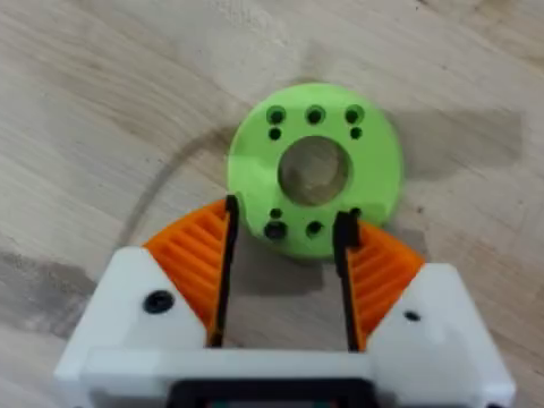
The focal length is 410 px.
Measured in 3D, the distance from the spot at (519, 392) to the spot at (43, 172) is 30 cm.
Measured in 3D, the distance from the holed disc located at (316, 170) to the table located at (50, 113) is 15 cm.
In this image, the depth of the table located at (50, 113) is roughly 22 cm.
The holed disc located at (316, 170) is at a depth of 22 cm.
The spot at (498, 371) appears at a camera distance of 11 cm.
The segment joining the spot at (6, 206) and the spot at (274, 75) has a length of 16 cm.
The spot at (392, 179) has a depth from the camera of 20 cm.
